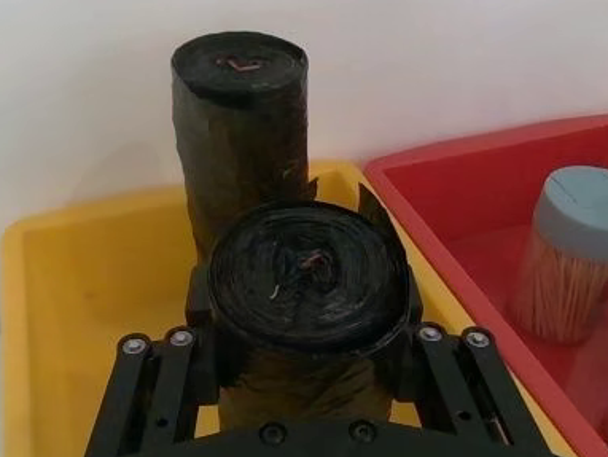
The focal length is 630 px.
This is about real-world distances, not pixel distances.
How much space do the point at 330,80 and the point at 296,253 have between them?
189 mm

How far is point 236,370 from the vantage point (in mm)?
162

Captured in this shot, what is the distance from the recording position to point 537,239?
12.23 inches

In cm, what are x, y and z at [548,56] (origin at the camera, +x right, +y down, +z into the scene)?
(15.1, -10.7, 39.0)

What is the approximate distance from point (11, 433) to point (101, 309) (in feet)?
0.395

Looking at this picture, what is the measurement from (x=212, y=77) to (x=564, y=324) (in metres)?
0.222

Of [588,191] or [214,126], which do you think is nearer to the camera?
[214,126]

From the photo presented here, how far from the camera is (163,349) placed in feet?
0.516

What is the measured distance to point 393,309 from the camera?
0.527ft

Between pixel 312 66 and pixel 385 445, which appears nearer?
pixel 385 445

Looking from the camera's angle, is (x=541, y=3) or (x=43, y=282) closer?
(x=43, y=282)

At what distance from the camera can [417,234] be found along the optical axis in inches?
11.50

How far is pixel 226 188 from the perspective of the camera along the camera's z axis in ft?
0.717

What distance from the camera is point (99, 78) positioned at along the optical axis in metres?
0.287

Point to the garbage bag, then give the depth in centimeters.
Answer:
(304, 303), 15.9 centimeters

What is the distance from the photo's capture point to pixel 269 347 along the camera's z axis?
153 mm

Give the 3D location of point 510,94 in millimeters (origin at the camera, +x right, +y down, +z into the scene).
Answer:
(128, -83, 392)

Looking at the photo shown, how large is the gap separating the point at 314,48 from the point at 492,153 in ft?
0.401
